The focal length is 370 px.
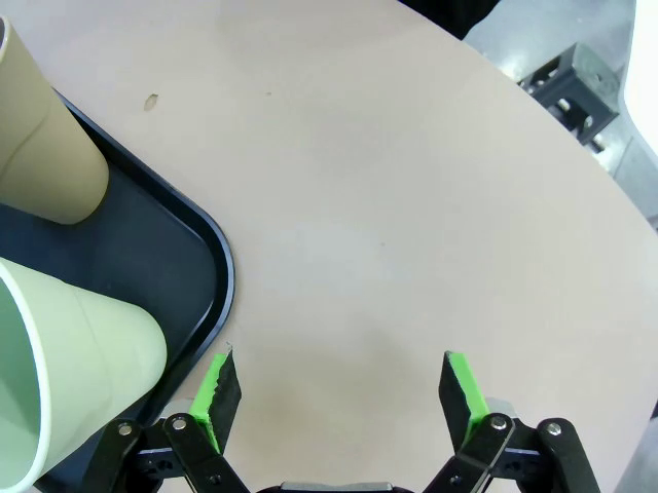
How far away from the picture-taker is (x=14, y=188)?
143 mm

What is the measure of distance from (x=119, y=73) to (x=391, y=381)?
336mm

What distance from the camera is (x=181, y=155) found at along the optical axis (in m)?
0.26

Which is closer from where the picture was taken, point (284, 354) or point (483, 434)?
point (483, 434)

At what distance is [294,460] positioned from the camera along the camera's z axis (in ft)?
0.77

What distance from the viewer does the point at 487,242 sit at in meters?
0.28

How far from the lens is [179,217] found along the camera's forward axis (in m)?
0.24

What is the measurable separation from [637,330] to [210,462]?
1.362ft

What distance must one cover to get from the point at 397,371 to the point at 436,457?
7.8 centimetres

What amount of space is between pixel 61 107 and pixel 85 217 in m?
0.10

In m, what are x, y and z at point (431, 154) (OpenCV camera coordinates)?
(0.080, -0.085, 0.283)

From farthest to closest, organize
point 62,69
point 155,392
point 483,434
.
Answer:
point 62,69 → point 155,392 → point 483,434

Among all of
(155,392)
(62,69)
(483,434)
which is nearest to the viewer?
(483,434)

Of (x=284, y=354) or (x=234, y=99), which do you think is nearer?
(x=284, y=354)

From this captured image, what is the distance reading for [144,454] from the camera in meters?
0.08

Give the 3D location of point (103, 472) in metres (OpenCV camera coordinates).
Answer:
(-0.058, 0.054, 0.071)

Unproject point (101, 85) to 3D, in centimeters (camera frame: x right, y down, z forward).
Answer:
(-20.0, -15.2, 25.5)

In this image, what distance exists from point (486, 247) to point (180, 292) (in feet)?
0.76

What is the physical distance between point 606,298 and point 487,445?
30.7cm

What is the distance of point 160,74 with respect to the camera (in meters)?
0.26

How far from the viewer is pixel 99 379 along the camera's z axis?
0.12 m

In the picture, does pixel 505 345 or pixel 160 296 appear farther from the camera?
pixel 505 345

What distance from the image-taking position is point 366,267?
0.859ft
